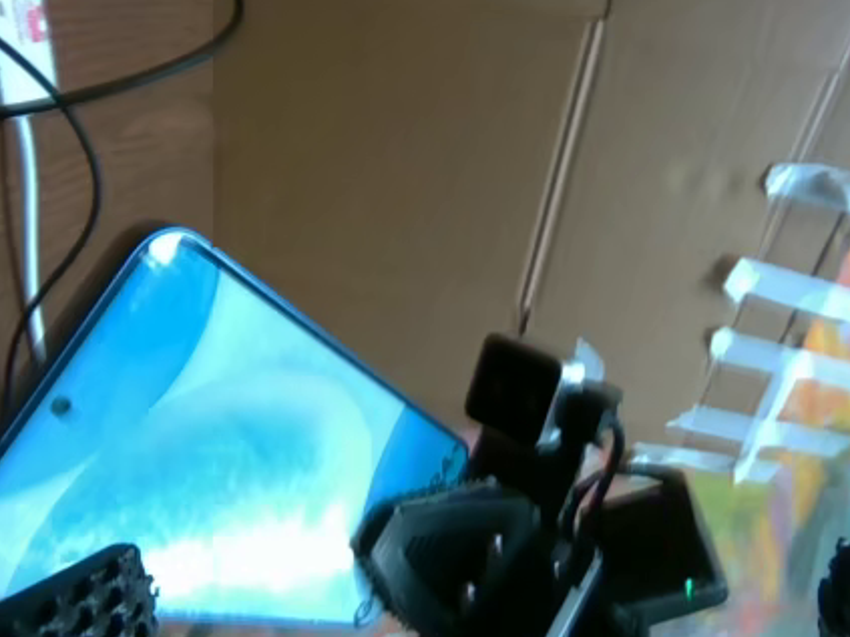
<question>What lateral offset separates the phone at (209,443) from the gripper's fingertips?</question>
<answer>Left 2.2 inches</answer>
<question>Compute the distance along the gripper's forward axis from the finger tips to the phone at (209,443).</question>
<answer>1.9 inches</answer>
